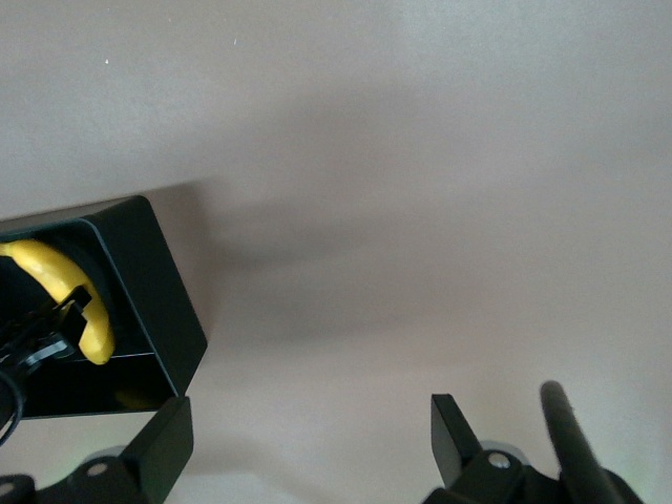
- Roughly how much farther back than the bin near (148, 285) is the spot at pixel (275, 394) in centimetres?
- 13.5 centimetres
